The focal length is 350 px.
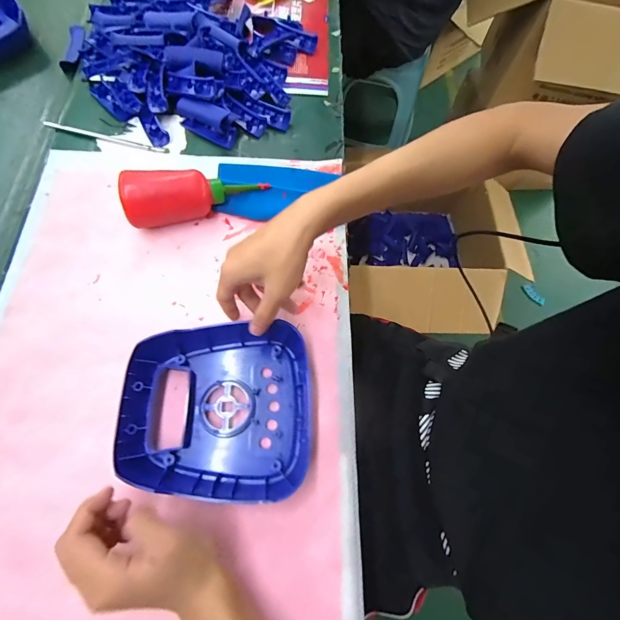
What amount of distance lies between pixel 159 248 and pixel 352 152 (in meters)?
0.847

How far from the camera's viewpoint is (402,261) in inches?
49.26

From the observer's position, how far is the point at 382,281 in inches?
36.58

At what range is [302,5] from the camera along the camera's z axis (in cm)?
62.5

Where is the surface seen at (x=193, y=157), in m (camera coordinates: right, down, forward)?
(-0.162, -0.212, 0.485)

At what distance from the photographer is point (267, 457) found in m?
0.348

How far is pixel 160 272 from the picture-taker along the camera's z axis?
421mm

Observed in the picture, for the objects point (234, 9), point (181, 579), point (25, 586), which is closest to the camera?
point (181, 579)

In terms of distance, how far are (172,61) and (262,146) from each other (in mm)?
178

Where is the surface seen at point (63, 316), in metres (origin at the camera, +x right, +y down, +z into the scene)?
(-0.280, 0.007, 0.396)

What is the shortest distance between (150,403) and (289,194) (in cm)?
30.2

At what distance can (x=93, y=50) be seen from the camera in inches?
21.00

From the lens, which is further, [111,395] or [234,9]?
[234,9]

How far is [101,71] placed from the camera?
0.530 meters

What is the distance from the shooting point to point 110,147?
0.490 meters

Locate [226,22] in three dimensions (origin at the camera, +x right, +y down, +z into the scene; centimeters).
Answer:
(-13.6, -46.9, 56.9)

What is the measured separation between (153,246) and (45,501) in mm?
286

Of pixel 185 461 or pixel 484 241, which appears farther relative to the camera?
pixel 484 241

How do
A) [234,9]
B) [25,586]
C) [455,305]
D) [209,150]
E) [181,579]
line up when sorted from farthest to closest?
[455,305]
[234,9]
[209,150]
[25,586]
[181,579]

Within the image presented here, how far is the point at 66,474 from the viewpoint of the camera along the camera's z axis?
34.2 cm

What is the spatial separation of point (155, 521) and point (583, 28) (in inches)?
49.15

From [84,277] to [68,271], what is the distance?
2.0 centimetres

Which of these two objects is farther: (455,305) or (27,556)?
(455,305)
